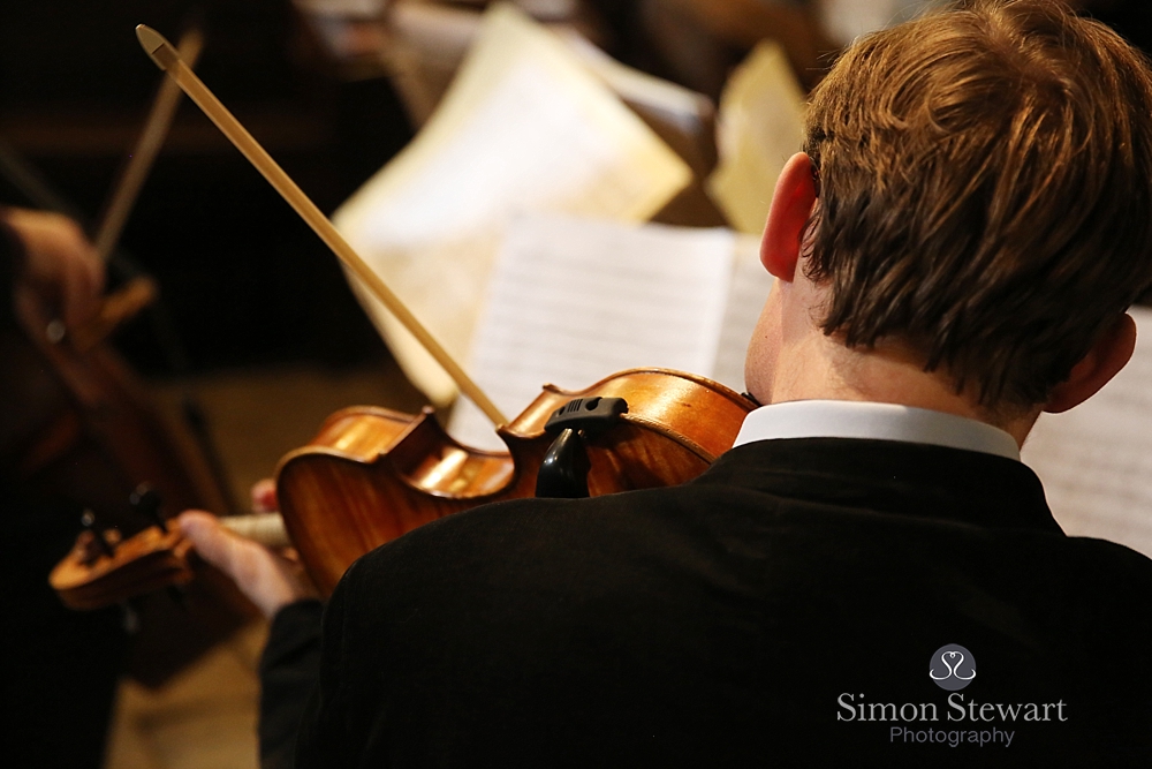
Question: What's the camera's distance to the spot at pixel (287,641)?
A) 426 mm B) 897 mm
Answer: B

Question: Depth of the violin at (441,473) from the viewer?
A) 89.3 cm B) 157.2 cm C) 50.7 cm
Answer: A

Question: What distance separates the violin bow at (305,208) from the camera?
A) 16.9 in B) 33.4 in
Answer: B

